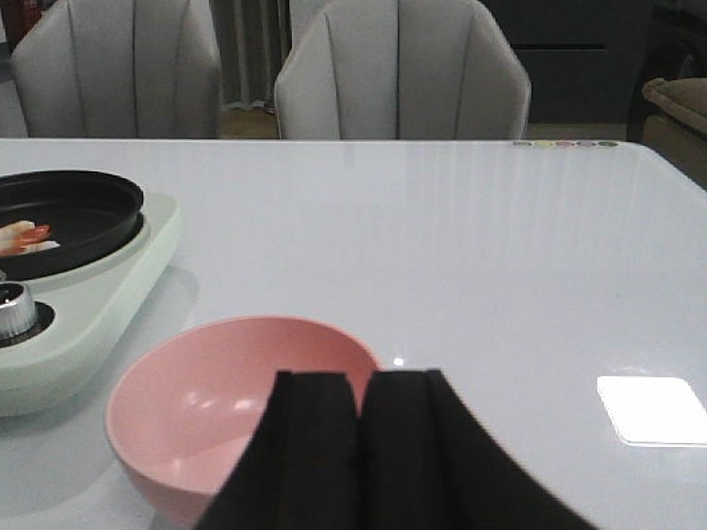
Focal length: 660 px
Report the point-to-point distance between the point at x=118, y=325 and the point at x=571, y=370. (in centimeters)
~29.3 centimeters.
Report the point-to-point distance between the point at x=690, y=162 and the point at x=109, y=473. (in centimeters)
~137.6 centimeters.
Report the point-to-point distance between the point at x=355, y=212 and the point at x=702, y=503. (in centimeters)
~42.2 centimeters.
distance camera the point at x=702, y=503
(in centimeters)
~34.1 centimeters.
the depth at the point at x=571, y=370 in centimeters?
~44.1 centimeters.
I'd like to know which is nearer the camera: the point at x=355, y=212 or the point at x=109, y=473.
The point at x=109, y=473.
